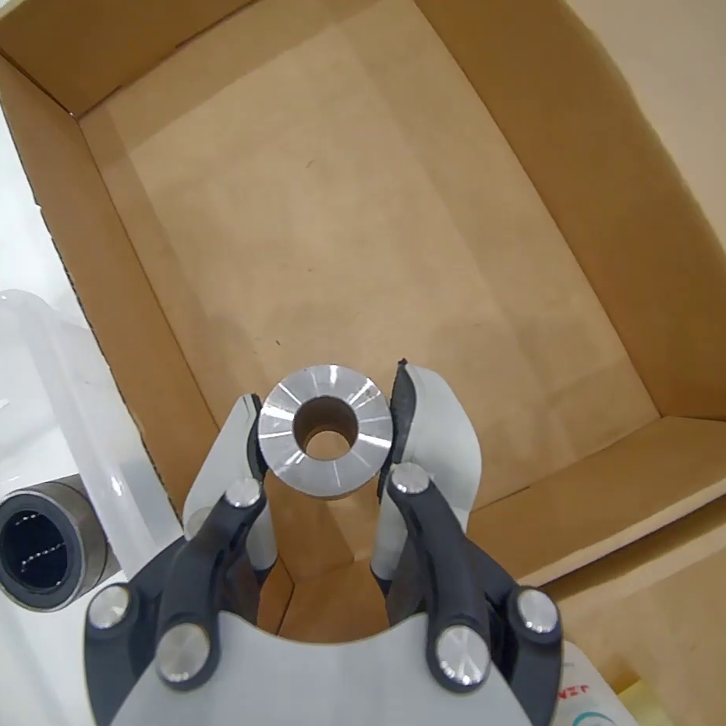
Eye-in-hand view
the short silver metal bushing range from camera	0.108 m
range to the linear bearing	0.163 m
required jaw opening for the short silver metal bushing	0.038 m
